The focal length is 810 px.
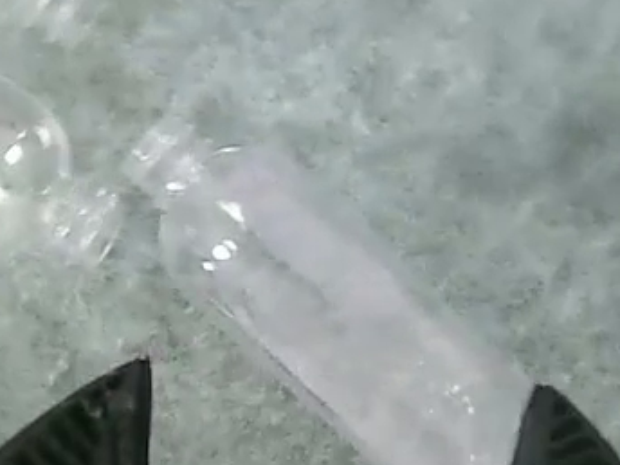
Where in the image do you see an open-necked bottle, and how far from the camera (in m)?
(334, 323), 0.218 m

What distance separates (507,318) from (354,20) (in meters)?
0.088

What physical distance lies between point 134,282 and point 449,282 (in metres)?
0.083

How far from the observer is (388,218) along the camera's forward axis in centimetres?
21.0

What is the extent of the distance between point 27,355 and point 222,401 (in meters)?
0.055

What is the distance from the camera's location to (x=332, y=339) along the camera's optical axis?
22.0cm

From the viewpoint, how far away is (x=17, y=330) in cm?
21.3

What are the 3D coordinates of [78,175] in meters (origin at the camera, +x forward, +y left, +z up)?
(0.201, 0.058, 0.014)

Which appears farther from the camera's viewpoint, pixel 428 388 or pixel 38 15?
pixel 428 388

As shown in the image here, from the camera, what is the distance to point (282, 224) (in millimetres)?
208

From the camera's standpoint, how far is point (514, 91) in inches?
7.93

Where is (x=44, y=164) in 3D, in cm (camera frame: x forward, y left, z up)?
(20.0, 6.7, 1.7)

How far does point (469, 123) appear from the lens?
0.203m

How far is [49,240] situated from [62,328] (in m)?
0.025

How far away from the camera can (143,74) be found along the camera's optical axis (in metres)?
0.194

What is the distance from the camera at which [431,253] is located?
214 mm
